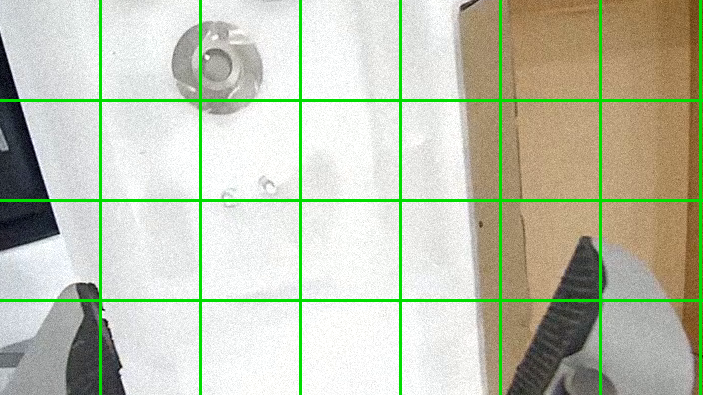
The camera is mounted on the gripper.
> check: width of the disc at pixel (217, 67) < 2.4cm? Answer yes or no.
no
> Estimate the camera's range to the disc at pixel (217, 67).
29.2cm
